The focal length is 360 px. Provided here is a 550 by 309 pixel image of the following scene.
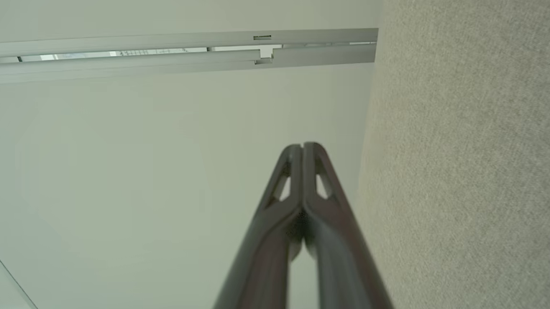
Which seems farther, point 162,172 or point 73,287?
point 73,287

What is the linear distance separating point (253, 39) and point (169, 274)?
0.70 meters

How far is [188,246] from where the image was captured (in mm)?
943

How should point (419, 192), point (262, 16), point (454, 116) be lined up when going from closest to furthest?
point (454, 116), point (419, 192), point (262, 16)

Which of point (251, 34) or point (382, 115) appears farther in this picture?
point (251, 34)

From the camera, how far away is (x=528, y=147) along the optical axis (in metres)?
0.16

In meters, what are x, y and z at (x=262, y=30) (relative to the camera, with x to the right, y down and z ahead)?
(-0.023, -0.219, 0.609)

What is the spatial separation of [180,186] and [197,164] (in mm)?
77

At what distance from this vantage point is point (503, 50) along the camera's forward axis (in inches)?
6.64

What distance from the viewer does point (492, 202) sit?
0.626 feet

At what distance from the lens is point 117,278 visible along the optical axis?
3.281ft

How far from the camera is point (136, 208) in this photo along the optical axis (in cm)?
85.5

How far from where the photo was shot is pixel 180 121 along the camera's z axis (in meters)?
0.72

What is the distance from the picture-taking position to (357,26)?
0.62m

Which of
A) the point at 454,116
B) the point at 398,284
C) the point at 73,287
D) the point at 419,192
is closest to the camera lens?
the point at 454,116

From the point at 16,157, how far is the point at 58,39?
0.983ft

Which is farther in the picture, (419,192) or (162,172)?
(162,172)

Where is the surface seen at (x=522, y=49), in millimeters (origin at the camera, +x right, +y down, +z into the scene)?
(117, -50, 157)

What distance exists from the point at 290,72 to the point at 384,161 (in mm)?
360

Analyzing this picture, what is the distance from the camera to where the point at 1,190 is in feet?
2.63

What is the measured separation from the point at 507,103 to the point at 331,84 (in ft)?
1.71

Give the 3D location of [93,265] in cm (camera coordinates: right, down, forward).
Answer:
(-47.8, 29.1, 96.4)

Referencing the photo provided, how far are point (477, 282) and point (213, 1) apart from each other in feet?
1.78
